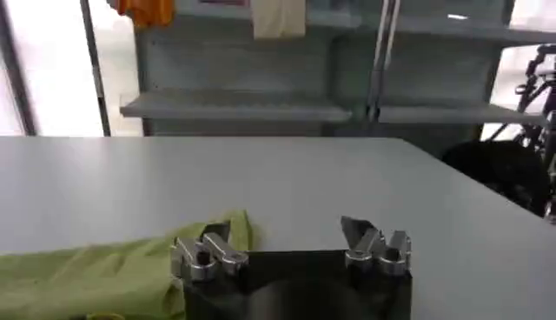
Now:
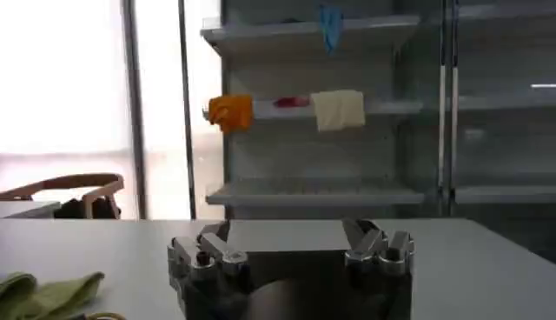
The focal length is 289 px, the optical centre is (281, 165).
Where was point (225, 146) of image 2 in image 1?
[138, 46]
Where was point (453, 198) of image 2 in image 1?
[377, 117]
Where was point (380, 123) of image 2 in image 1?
[315, 36]
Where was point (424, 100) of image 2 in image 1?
[362, 15]
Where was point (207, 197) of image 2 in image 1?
[121, 109]
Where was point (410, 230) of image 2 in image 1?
[352, 148]
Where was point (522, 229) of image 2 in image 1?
[420, 145]
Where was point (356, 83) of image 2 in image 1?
out of view
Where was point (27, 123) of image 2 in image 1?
out of view
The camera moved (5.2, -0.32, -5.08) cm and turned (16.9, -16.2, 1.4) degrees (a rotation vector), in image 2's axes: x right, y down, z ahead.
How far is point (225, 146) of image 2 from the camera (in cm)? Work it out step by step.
Match in image 1: (138, 46)
Lens distortion: small
With the camera's turn undone = (138, 46) rotated by (-16.9, 16.2, -1.4) degrees = (234, 146)
Disparity in x = 234 - 225 = 9 px, too small to triangulate
Depth ~ 157.8 cm
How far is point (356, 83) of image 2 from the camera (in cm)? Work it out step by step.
Match in image 1: out of view, so can't triangulate
Depth ~ 150.0 cm
